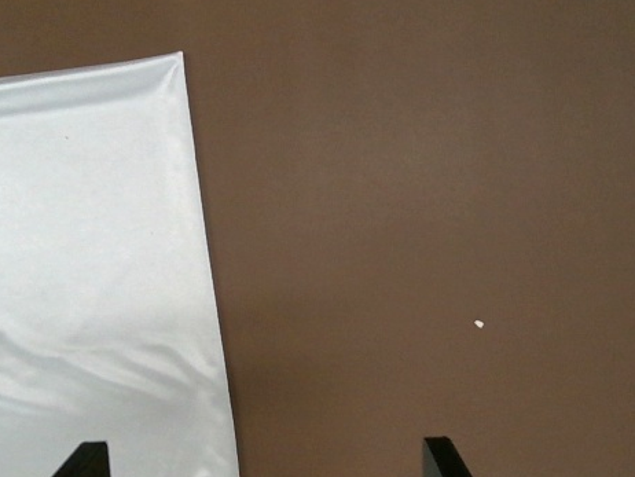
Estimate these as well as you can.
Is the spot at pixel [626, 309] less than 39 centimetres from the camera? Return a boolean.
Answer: false
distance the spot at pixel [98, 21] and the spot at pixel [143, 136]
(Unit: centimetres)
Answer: Around 14.2 centimetres, point to point.
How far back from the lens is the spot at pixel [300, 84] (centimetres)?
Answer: About 61.2 centimetres from the camera.
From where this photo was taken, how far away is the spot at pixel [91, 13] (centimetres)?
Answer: 61.0 centimetres.
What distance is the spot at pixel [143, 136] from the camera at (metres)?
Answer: That's 0.613 metres.
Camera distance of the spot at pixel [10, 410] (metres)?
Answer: Close to 0.624 metres.
